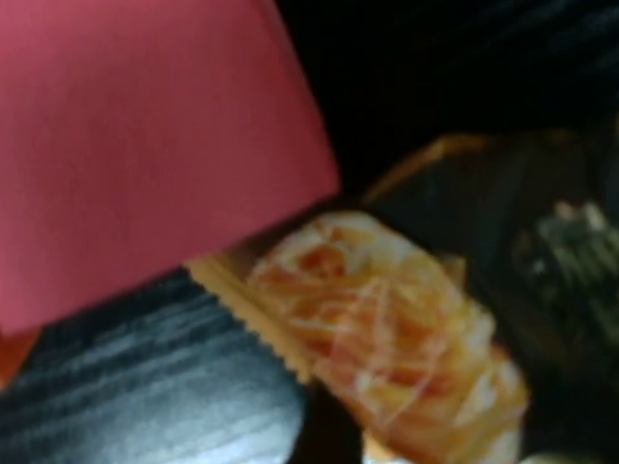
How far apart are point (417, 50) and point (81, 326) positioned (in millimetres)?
67

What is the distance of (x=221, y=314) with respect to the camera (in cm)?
12.3

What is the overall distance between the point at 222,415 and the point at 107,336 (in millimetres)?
24

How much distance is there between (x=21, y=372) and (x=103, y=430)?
0.017 meters

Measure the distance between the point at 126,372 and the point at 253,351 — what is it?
22 millimetres

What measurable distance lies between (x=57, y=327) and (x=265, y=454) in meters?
0.041

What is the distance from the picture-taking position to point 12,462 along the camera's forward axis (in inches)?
5.17

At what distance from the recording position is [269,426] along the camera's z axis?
0.427 feet

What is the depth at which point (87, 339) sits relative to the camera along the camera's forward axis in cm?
12.4

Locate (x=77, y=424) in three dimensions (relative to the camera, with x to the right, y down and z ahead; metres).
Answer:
(-0.039, 0.033, 0.130)

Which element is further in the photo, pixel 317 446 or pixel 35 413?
pixel 35 413

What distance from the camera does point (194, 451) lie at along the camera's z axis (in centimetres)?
13.2

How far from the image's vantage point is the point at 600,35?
0.361 feet

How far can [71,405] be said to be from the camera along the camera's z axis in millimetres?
128

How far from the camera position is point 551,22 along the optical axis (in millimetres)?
109

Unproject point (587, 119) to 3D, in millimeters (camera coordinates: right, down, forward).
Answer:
(39, -16, 113)

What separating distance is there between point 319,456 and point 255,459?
0.157 ft

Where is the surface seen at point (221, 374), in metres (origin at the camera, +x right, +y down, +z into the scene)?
(-0.015, 0.024, 0.127)

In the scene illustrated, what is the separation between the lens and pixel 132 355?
0.412 feet
